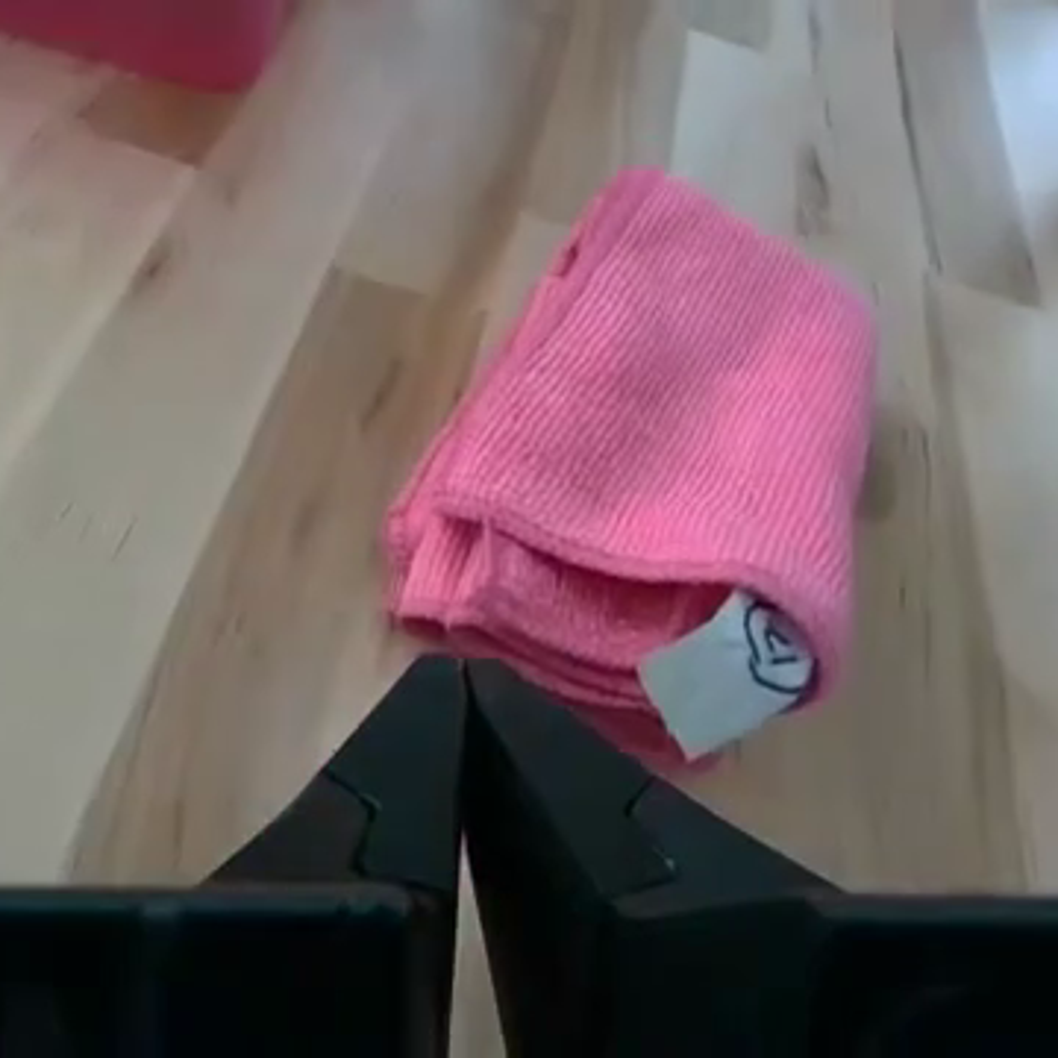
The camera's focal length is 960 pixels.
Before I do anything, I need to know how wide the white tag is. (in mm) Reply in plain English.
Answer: I'd say 30 millimeters.
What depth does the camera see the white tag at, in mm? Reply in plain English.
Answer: I'd estimate 177 millimeters.
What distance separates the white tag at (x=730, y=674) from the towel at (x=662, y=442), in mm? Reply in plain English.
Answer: Just about 50 millimeters.
